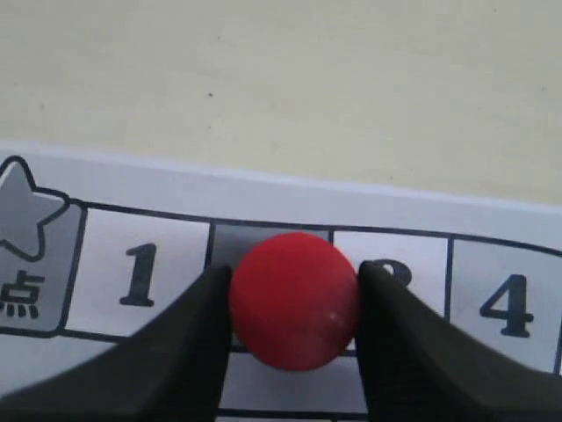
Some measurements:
In this image, the depth of the spot at pixel 269,407 is roughly 6.0 inches.
The estimated depth of the spot at pixel 444,167 from the camera is 6.8 inches.
The depth of the spot at pixel 267,29 is 7.1 inches.
The spot at pixel 486,30 and the spot at pixel 127,374 differ in depth, and the closer of them is the spot at pixel 127,374.
The estimated depth of the spot at pixel 421,272 from the camera is 6.5 inches.
The spot at pixel 250,210 lies at roughly 6.5 inches from the camera.
The real-world distance between the spot at pixel 486,30 and the spot at pixel 269,407 is approximately 6.9 inches.
